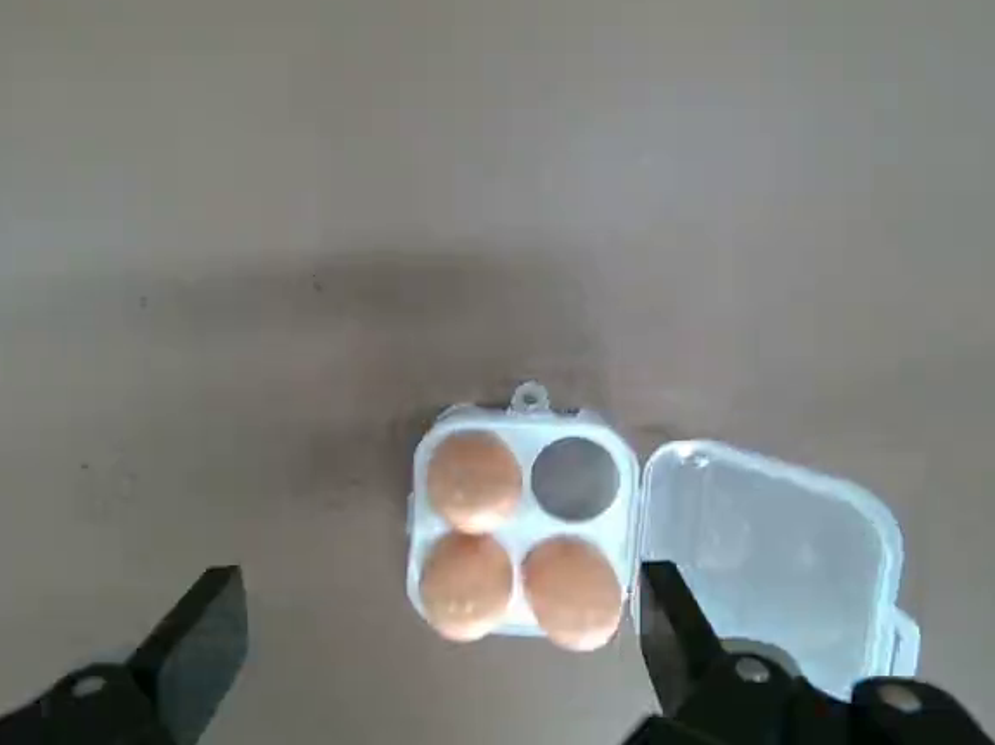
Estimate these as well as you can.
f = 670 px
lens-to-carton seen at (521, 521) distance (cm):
31.0
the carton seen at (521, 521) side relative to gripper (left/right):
right
